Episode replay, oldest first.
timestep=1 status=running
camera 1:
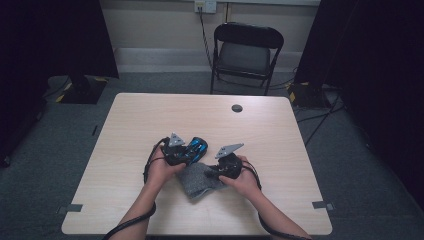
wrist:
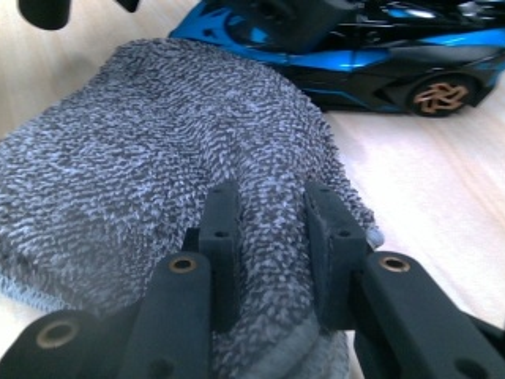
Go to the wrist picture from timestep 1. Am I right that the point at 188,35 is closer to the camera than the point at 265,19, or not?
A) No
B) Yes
A
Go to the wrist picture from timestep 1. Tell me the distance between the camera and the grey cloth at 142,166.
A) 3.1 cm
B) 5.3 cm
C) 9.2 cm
C
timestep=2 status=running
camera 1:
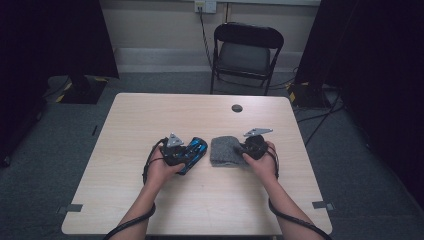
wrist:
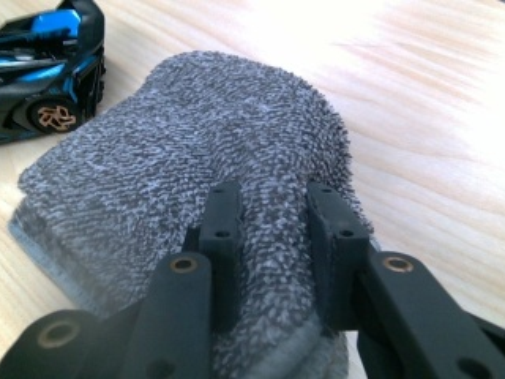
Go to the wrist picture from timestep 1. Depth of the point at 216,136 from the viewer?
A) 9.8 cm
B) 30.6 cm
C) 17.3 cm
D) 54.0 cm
A
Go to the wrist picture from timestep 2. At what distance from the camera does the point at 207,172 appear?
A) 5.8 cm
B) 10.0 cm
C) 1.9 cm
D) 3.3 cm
B
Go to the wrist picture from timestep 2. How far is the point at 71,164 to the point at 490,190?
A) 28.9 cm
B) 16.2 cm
B
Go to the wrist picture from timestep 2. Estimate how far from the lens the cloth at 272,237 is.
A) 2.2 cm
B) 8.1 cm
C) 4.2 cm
B
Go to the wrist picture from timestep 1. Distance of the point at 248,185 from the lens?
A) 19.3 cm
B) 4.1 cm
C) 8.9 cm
C
